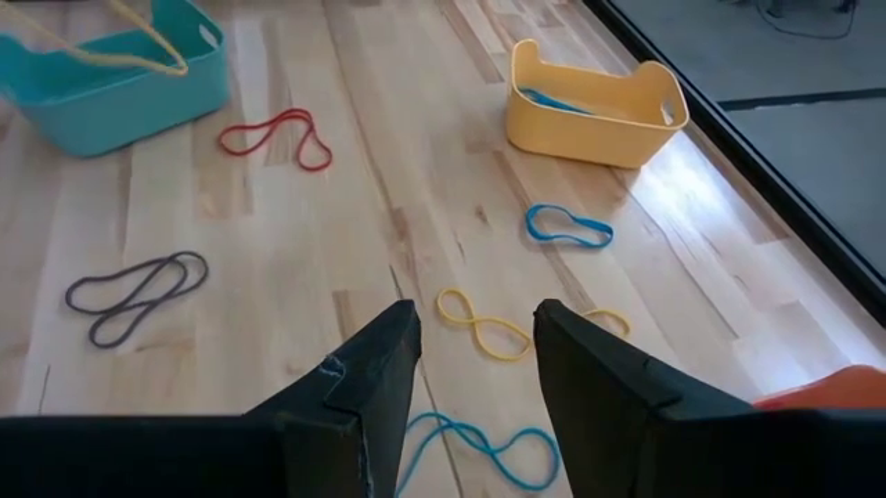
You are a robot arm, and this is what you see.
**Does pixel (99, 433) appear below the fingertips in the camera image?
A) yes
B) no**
A) yes

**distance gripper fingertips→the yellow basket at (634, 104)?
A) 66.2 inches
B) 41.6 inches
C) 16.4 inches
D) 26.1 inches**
C) 16.4 inches

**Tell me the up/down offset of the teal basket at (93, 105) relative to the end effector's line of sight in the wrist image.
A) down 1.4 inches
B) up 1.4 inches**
B) up 1.4 inches

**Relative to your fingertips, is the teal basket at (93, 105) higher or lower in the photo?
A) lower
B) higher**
B) higher

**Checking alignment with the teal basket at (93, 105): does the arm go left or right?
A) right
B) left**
B) left

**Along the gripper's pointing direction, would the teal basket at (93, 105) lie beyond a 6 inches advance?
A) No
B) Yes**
B) Yes

